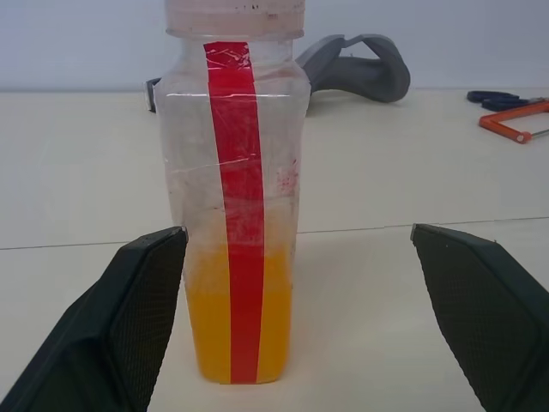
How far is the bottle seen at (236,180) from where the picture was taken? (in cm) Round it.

10

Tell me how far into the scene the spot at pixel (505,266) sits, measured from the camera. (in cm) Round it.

7

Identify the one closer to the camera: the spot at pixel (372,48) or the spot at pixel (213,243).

spot at pixel (213,243)

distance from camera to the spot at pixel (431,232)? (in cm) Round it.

9

